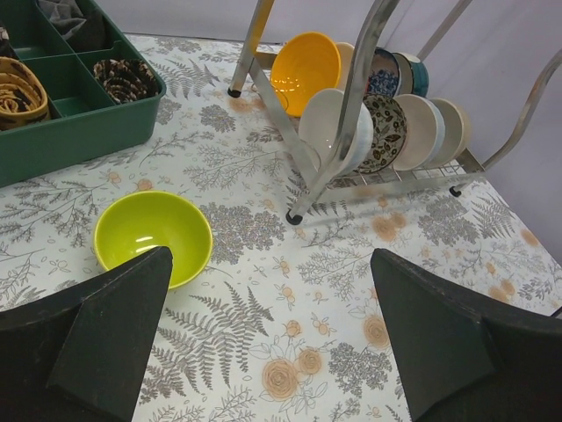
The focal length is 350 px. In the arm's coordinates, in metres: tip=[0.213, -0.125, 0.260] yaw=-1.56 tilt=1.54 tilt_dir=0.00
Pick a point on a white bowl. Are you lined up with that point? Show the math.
White bowl: at (424, 119)
Going straight down, the gripper lands at: (180, 378)
Gap right in the picture ~ 0.272 m
Gap up in the picture ~ 0.347 m
Picture right, in the arm's axes = (cos(yaw), sin(yaw)) = (cos(-1.56), sin(-1.56)) = (0.011, -1.000)
Picture up, in the arm's axes = (-sin(yaw), cos(yaw)) = (1.000, 0.011)
Move = gap right * picture right + gap up * picture up = 0.272 * (0.011, -1.000) + 0.347 * (1.000, 0.011) = (0.350, -0.268) m
Target = tip + move = (0.213, -0.125) + (0.350, -0.268) = (0.563, -0.393) m
Distance to move = sqrt(0.350**2 + (-0.268)**2) = 0.441 m
Lined up (within 0.02 m)? 0.441 >= 0.02, so no
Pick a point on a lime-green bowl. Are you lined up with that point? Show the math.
Lime-green bowl: at (145, 220)
Going straight down, the gripper lands at: (180, 378)
Gap right in the picture ~ -0.068 m
Gap up in the picture ~ 0.145 m
Picture right, in the arm's axes = (cos(yaw), sin(yaw)) = (cos(-1.56), sin(-1.56)) = (0.011, -1.000)
Picture up, in the arm's axes = (-sin(yaw), cos(yaw)) = (1.000, 0.011)
Move = gap right * picture right + gap up * picture up = -0.068 * (0.011, -1.000) + 0.145 * (1.000, 0.011) = (0.144, 0.070) m
Target = tip + move = (0.213, -0.125) + (0.144, 0.070) = (0.357, -0.055) m
Distance to move = sqrt(0.144**2 + 0.070**2) = 0.160 m
Lined up (within 0.02 m)? 0.160 >= 0.02, so no
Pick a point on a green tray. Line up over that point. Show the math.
Green tray: at (89, 127)
Going straight down, the gripper lands at: (180, 378)
Gap right in the picture ~ -0.150 m
Gap up in the picture ~ 0.224 m
Picture right, in the arm's axes = (cos(yaw), sin(yaw)) = (cos(-1.56), sin(-1.56)) = (0.011, -1.000)
Picture up, in the arm's axes = (-sin(yaw), cos(yaw)) = (1.000, 0.011)
Move = gap right * picture right + gap up * picture up = -0.150 * (0.011, -1.000) + 0.224 * (1.000, 0.011) = (0.222, 0.152) m
Target = tip + move = (0.213, -0.125) + (0.222, 0.152) = (0.435, 0.027) m
Distance to move = sqrt(0.222**2 + 0.152**2) = 0.269 m
Lined up to begin with (within 0.02 m)? 0.269 >= 0.02, so no
